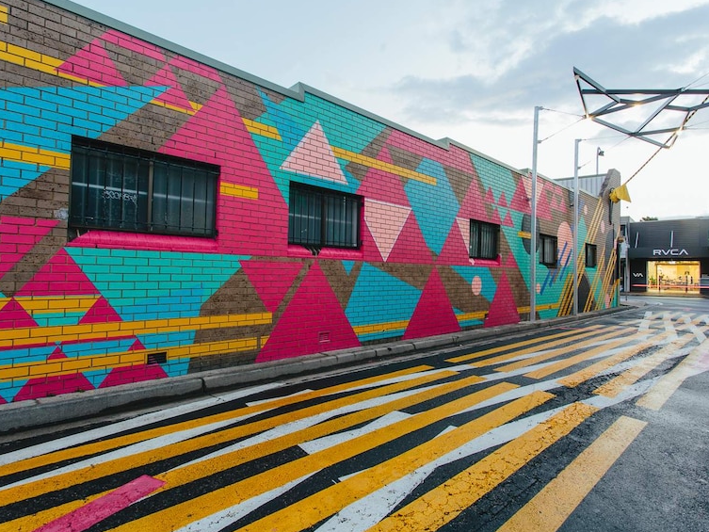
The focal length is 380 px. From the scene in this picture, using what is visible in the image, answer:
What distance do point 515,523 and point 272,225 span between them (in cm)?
523

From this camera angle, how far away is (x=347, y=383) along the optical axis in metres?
5.56

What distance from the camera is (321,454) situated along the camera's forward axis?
334cm

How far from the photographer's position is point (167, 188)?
551 centimetres

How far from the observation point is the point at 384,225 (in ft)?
27.5

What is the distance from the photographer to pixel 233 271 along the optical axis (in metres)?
5.92

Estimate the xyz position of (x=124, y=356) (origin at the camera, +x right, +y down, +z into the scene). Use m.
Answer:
(-2.99, 1.18, 4.88)

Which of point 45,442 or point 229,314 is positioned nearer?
point 45,442

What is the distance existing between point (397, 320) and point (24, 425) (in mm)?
6469

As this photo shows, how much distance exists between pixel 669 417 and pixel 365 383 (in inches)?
146

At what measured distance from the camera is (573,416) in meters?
4.39

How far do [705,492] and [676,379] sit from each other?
3975mm

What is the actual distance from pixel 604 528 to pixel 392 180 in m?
7.18

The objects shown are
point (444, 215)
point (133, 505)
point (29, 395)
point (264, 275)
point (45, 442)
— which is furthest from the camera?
point (444, 215)

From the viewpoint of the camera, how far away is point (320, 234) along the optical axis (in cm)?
751

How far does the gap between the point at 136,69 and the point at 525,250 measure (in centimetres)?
1224

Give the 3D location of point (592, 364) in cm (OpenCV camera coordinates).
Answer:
(438, 181, 698)

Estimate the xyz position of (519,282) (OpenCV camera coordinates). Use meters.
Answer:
(5.58, 0.57, 12.81)

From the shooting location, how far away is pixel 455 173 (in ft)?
34.2

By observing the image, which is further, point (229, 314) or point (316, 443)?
point (229, 314)

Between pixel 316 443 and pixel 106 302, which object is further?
pixel 106 302

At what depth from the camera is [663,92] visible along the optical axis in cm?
1069

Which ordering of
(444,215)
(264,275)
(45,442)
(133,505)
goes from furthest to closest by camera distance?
1. (444,215)
2. (264,275)
3. (45,442)
4. (133,505)
